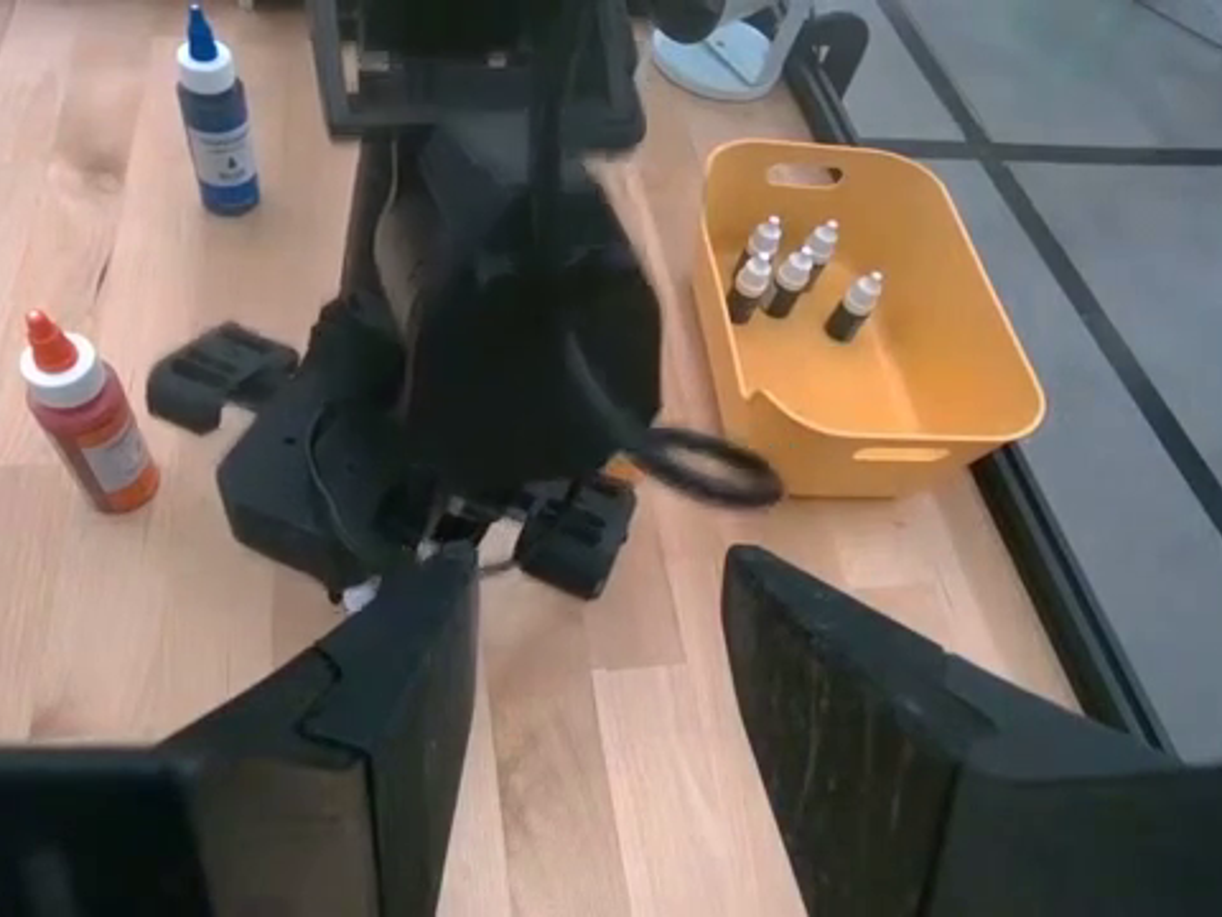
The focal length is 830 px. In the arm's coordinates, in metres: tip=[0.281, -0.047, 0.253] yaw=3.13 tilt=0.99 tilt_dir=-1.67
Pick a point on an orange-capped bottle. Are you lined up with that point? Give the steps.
Orange-capped bottle: at (75, 390)
Spot straight below the gripper: (463, 887)
Gap right in the image ≈ -0.163 m
Gap up in the image ≈ 0.153 m
Image right, in the arm's axes = (cos(yaw), sin(yaw)) = (cos(3.13), sin(3.13)) = (-1.000, 0.012)
Image up, in the arm's axes = (-sin(yaw), cos(yaw)) = (-0.012, -1.000)
Move = gap right × image right + gap up × image up = -0.163 × (-1.000, 0.012) + 0.153 × (-0.012, -1.000) = (0.161, -0.155) m
Goal = tip + move = (0.281, -0.047) + (0.161, -0.155) = (0.442, -0.202) m
Distance to move = √(0.161² + (-0.155)²) = 0.223 m
Lined up (within 0.02 m)? 0.223 ≥ 0.02, so no
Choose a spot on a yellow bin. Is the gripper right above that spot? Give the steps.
Yellow bin: at (877, 411)
Spot straight below the gripper: (463, 887)
Gap right in the image ≈ 0.228 m
Gap up in the image ≈ 0.250 m
Image right, in the arm's axes = (cos(yaw), sin(yaw)) = (cos(3.13), sin(3.13)) = (-1.000, 0.012)
Image up, in the arm's axes = (-sin(yaw), cos(yaw)) = (-0.012, -1.000)
Move = gap right × image right + gap up × image up = 0.228 × (-1.000, 0.012) + 0.250 × (-0.012, -1.000) = (-0.231, -0.247) m
Goal = tip + move = (0.281, -0.047) + (-0.231, -0.247) = (0.050, -0.294) m
Distance to move = √((-0.231)² + (-0.247)²) = 0.338 m
Lined up (within 0.02 m)? 0.338 ≥ 0.02, so no
